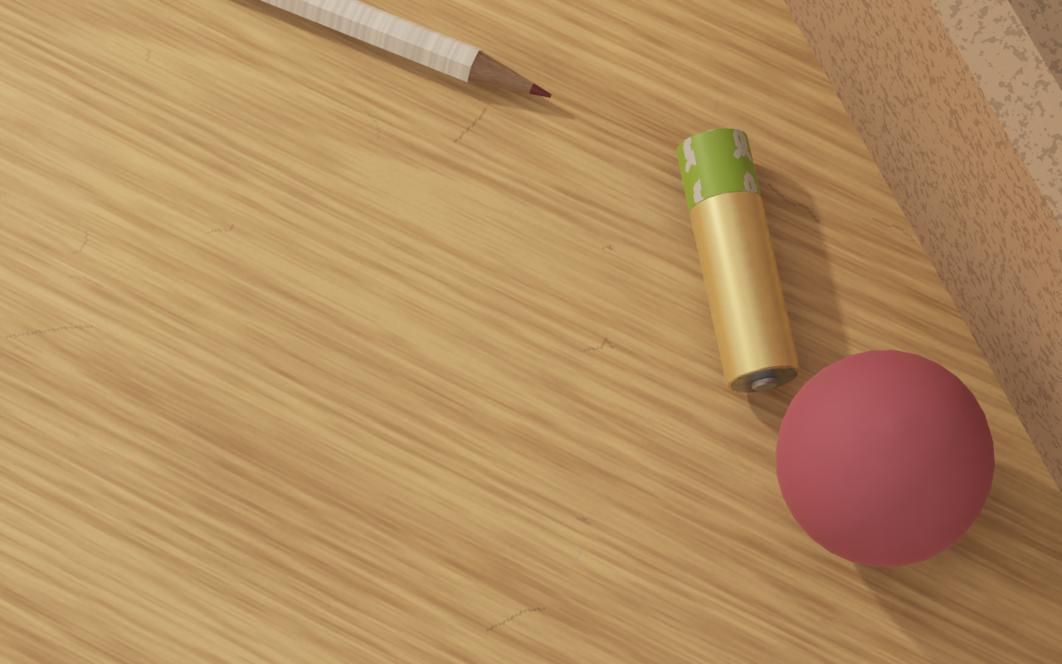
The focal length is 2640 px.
3D distance between the battery at pixel <738, 261> and the ball at pixel <884, 458>	2.3 inches
pixel <832, 85> distance from pixel <1021, 372>	2.9 inches
estimated 3D distance, pixel <978, 297> to pixel <1057, 41>	2.5 inches
the ball at pixel <884, 458> depth	18.3 inches
camera range to pixel <832, 85>	20.9 inches
